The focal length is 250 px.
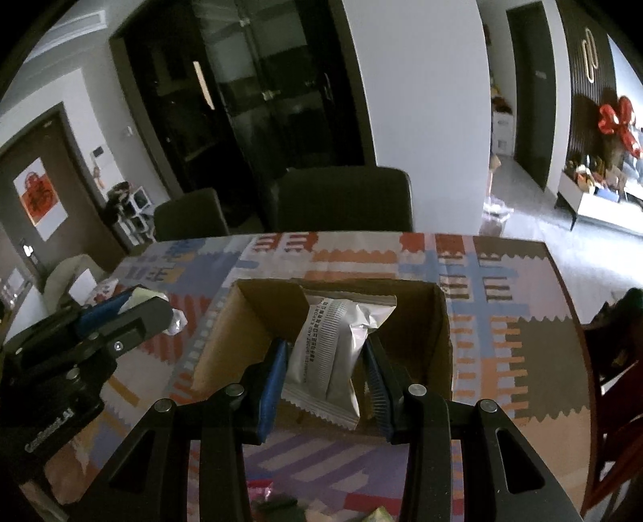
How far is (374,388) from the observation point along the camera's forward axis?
8.9 cm

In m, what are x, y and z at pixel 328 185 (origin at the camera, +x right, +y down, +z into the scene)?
(0.009, -0.230, 0.596)

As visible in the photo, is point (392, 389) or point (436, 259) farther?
point (436, 259)

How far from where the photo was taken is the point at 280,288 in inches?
10.81

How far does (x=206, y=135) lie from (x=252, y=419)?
189.3 centimetres

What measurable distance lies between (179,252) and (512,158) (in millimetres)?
3689

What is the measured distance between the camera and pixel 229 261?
587mm

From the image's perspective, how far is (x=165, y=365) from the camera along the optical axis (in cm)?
39.9

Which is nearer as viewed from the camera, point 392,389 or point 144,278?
point 392,389

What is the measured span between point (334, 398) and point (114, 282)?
932 millimetres

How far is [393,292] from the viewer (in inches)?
9.48

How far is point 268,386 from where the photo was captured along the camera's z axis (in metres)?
0.08

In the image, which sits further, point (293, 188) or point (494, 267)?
point (293, 188)

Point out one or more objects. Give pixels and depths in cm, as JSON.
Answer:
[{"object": "open box", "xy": [440, 333], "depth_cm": 21.1}, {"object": "silver packet", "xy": [334, 361], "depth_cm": 10.3}, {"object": "patterned tablecloth", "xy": [523, 341], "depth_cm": 28.5}, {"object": "dark chairs", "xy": [346, 198], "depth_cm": 58.7}]

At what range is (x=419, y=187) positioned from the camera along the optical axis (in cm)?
118.1

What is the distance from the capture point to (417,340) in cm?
29.7

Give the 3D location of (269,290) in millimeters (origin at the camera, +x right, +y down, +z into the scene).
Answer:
(-65, 16, 282)

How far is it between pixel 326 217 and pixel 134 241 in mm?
2142
